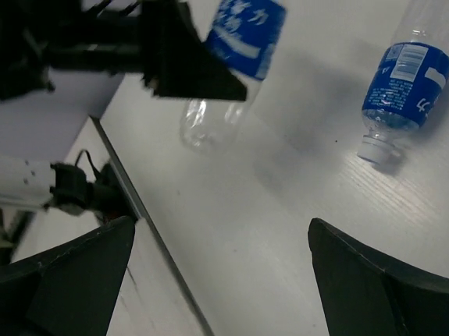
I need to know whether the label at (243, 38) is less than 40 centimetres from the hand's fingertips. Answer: yes
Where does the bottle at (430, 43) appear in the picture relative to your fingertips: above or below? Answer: above
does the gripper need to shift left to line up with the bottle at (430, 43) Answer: no
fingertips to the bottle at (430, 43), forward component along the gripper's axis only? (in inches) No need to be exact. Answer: 8 inches
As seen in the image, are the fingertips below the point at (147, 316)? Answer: no
